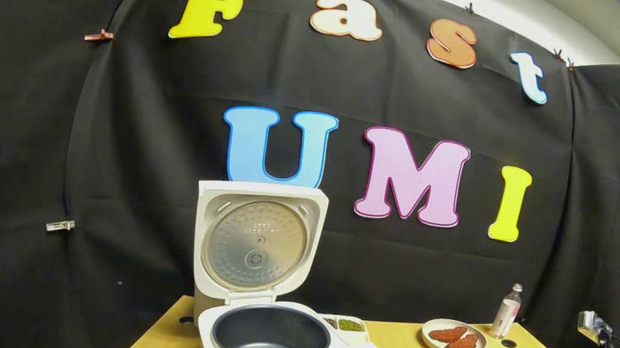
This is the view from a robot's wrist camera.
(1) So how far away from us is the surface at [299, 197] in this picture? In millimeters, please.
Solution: That's 493 mm.
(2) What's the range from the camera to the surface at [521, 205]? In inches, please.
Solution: Approximately 34.8 in.
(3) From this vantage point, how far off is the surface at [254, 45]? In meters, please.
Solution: It's about 0.830 m away.
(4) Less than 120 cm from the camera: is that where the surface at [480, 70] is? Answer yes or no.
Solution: yes
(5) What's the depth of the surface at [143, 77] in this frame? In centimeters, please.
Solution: The camera is 78.7 cm from the surface at [143, 77].
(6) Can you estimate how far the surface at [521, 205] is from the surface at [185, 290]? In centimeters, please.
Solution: Roughly 120.8 cm in a straight line.
